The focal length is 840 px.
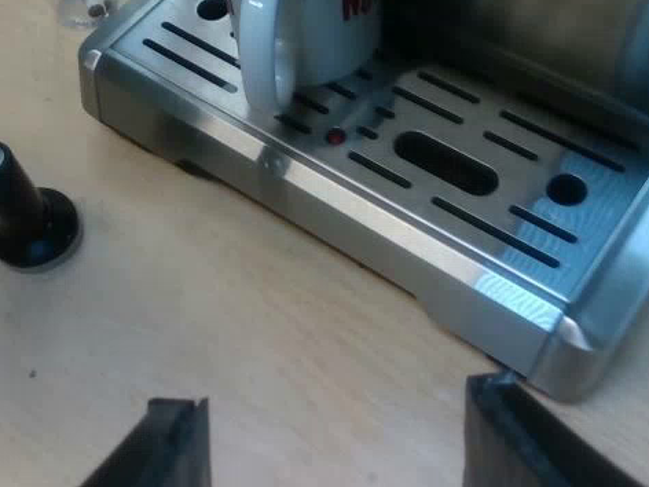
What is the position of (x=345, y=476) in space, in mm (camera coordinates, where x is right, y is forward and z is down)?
(10, 388, 108)

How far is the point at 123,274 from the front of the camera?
0.451 metres

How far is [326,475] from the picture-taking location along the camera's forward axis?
0.389 m

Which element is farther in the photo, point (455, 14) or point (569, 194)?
point (455, 14)

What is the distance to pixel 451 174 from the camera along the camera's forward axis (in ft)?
1.357

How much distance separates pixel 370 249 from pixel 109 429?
154mm

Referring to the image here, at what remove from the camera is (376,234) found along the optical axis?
1.325 ft

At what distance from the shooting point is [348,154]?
41.6cm

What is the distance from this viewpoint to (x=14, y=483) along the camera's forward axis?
39.4cm

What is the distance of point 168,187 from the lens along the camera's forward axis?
48.0 cm

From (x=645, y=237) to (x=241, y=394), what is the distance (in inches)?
8.00

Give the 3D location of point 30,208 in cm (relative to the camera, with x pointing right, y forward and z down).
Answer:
(-15.2, 43.7, -1.8)

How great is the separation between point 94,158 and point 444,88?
0.207m

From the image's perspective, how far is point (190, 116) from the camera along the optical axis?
44.2 cm

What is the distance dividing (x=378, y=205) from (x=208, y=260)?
10.7 cm

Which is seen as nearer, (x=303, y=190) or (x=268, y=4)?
(x=268, y=4)

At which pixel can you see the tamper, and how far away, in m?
(18, 212), 0.434 m
